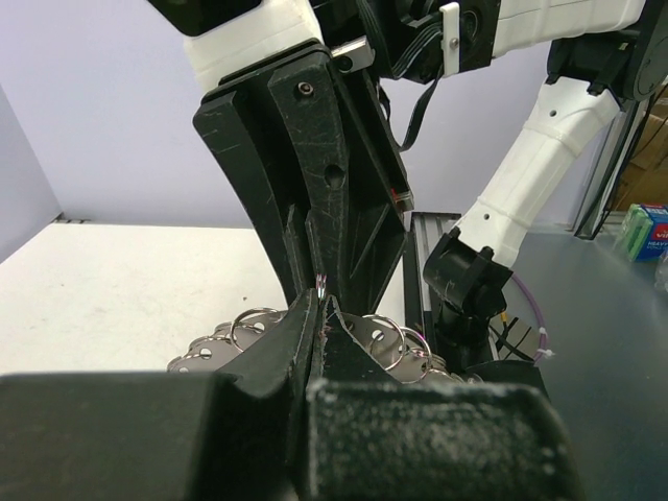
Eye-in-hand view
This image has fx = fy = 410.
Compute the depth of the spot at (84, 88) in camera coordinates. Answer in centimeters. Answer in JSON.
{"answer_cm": 70.5}
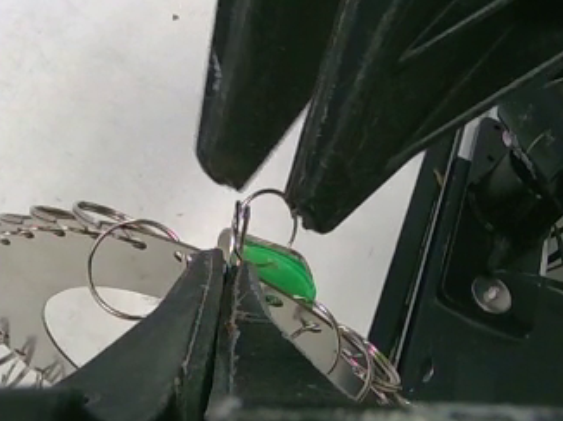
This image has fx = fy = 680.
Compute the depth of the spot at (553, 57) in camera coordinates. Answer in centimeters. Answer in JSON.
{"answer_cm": 14.1}
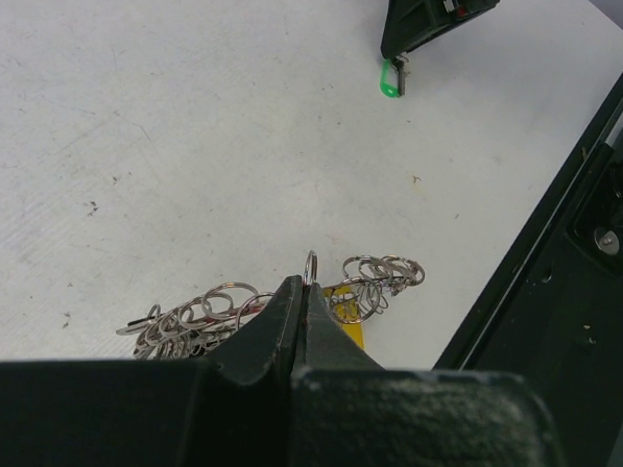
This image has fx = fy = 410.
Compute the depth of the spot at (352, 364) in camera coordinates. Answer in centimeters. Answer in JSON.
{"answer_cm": 7.5}
